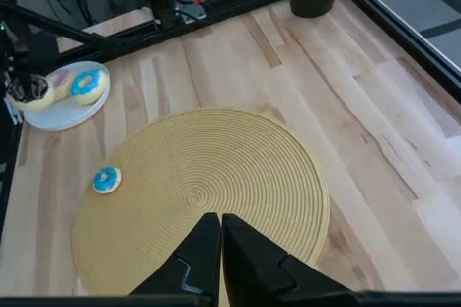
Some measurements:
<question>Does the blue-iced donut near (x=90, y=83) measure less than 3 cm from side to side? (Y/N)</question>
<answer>N</answer>
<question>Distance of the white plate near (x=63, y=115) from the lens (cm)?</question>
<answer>63.9 cm</answer>
